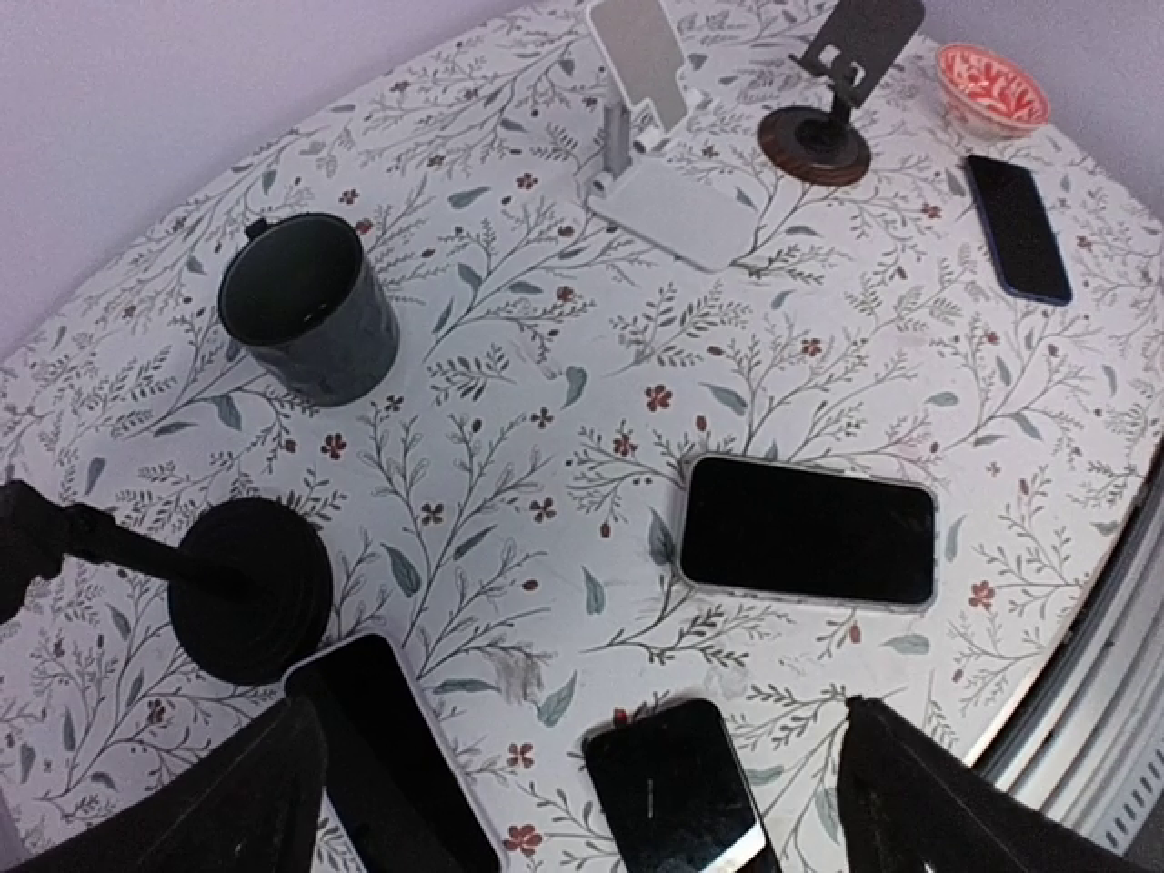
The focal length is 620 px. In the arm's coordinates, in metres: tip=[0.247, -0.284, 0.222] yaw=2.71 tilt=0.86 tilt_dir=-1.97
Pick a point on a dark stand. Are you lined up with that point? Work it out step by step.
Dark stand: pixel (248, 573)
Where the gripper would land if lowered straight down: (596, 703)
Error right in the image ≈ -0.196 m
Error up in the image ≈ 0.060 m
Image right, in the arm's axes = (cos(yaw), sin(yaw)) = (cos(2.71), sin(2.71)) = (-0.908, 0.418)
Image up, in the arm's axes = (-sin(yaw), cos(yaw)) = (-0.418, -0.908)
Move = error right × image right + error up × image up = -0.196 × (-0.908, 0.418) + 0.060 × (-0.418, -0.908) = (0.153, -0.136) m
Goal = tip + move = (0.247, -0.284) + (0.153, -0.136) = (0.400, -0.420) m
Length of the move = √(0.153² + (-0.136)²) = 0.205 m
Lined up (within 0.02 m)? 0.205 ≥ 0.02, so no
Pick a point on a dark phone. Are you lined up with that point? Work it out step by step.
Dark phone: pixel (393, 790)
Where the gripper would land if lowered straight down: (596, 703)
Error right in the image ≈ -0.103 m
Error up in the image ≈ -0.050 m
Image right, in the arm's axes = (cos(yaw), sin(yaw)) = (cos(2.71), sin(2.71)) = (-0.908, 0.418)
Image up, in the arm's axes = (-sin(yaw), cos(yaw)) = (-0.418, -0.908)
Move = error right × image right + error up × image up = -0.103 × (-0.908, 0.418) + (-0.050) × (-0.418, -0.908) = (0.114, 0.002) m
Goal = tip + move = (0.247, -0.284) + (0.114, 0.002) = (0.361, -0.282) m
Length of the move = √(0.114² + 0.002²) = 0.114 m
Lined up (within 0.02 m)? 0.114 ≥ 0.02, so no
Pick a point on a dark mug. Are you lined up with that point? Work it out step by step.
Dark mug: pixel (304, 308)
Where the gripper would land if lowered straight down: (596, 703)
Error right in the image ≈ -0.182 m
Error up in the image ≈ 0.229 m
Image right, in the arm's axes = (cos(yaw), sin(yaw)) = (cos(2.71), sin(2.71)) = (-0.908, 0.418)
Image up, in the arm's axes = (-sin(yaw), cos(yaw)) = (-0.418, -0.908)
Move = error right × image right + error up × image up = -0.182 × (-0.908, 0.418) + 0.229 × (-0.418, -0.908) = (0.070, -0.284) m
Goal = tip + move = (0.247, -0.284) + (0.070, -0.284) = (0.317, -0.568) m
Length of the move = √(0.070² + (-0.284)²) = 0.292 m
Lined up (within 0.02 m)? 0.292 ≥ 0.02, so no
